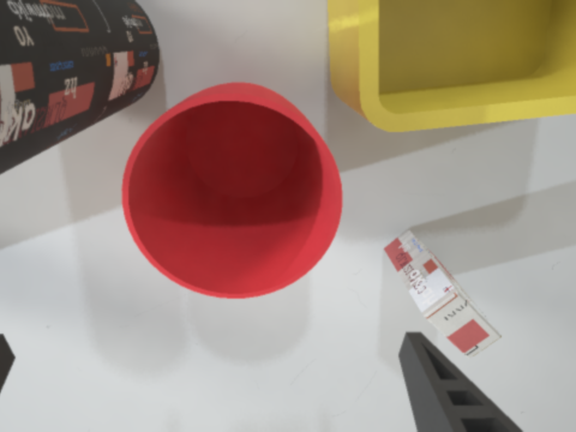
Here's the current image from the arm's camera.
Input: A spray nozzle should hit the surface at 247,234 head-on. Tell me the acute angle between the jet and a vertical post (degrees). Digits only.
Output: 86
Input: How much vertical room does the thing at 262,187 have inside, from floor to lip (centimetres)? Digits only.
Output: 7.9
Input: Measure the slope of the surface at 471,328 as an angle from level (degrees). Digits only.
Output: 0
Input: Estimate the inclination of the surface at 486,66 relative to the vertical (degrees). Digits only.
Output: 90
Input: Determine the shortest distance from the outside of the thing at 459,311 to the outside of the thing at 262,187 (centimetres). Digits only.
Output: 6.4
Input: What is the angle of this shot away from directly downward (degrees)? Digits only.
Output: 24
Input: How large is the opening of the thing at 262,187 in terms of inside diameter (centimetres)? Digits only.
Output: 6.4
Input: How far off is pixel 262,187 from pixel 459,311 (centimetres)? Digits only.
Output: 10.6
